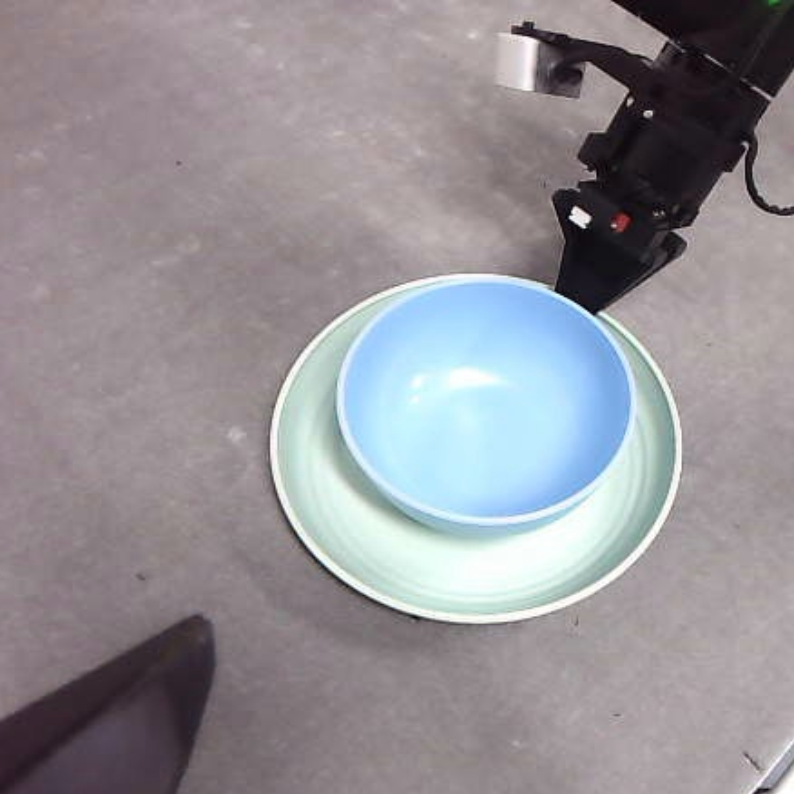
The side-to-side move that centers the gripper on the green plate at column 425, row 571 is 4.6 centimeters to the left.
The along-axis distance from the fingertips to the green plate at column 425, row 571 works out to 23.0 centimeters.
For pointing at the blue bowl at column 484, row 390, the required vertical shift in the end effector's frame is down.
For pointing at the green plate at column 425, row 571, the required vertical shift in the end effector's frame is down.
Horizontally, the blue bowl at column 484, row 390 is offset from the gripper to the left.
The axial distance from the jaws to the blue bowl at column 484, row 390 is 31.6 centimeters.
